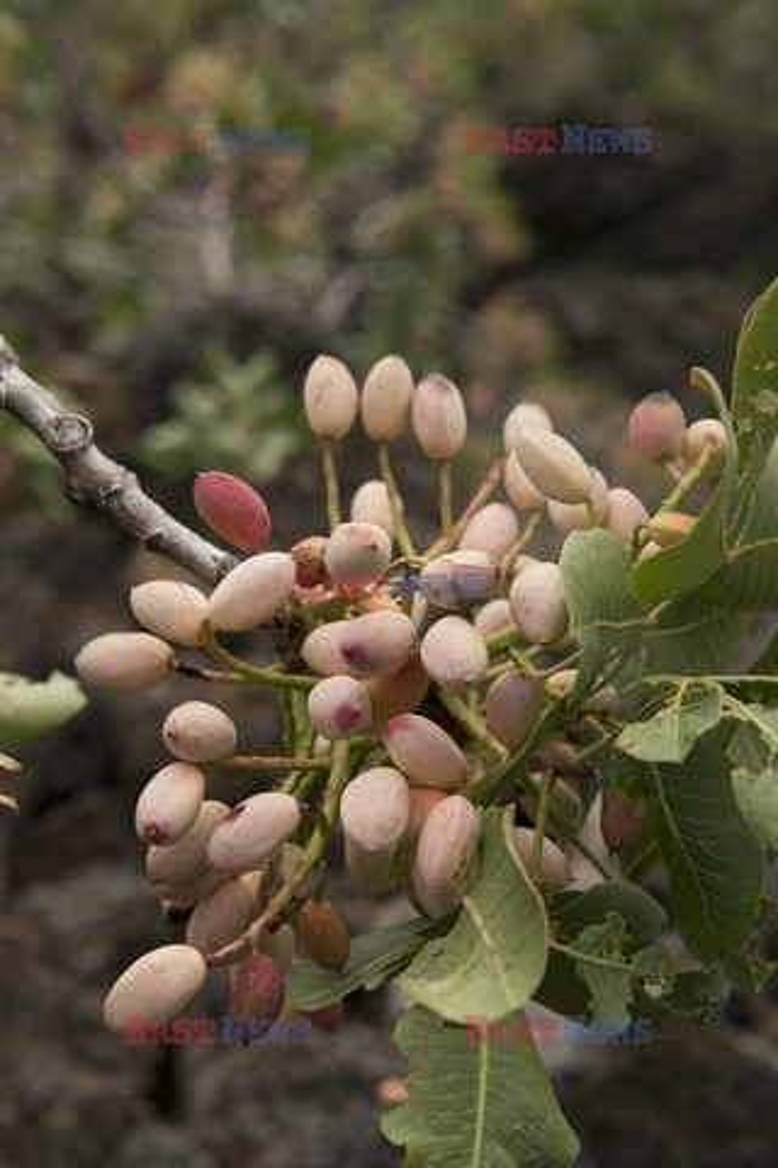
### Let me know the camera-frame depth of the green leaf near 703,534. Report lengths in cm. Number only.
35.8

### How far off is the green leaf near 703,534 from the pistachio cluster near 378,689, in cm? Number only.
6.9

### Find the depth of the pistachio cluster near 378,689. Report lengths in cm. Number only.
38.6

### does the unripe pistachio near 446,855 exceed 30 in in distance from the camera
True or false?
false

